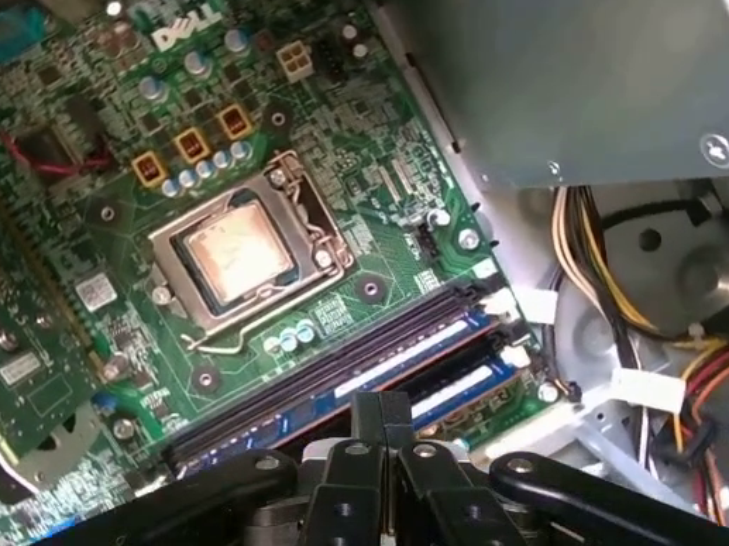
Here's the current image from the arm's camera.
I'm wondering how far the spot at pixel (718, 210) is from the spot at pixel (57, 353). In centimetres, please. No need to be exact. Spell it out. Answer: Twenty-seven centimetres
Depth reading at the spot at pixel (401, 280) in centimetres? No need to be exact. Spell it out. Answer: Twenty-two centimetres
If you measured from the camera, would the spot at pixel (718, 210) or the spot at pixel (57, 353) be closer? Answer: The spot at pixel (57, 353)
